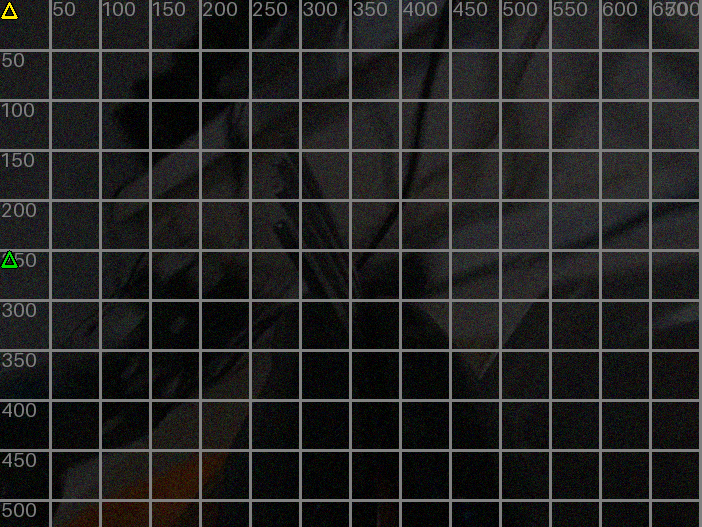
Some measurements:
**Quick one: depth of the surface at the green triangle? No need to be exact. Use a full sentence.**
Along the camera's viewing axis, the surface at the green triangle is 30 inches out.

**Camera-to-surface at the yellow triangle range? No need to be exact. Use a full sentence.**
The distance from the camera to the surface at the yellow triangle is 32 inches.

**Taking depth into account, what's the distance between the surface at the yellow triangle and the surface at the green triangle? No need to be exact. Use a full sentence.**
Measured in 3D, the distance from the surface at the yellow triangle to the surface at the green triangle is 15 inches.

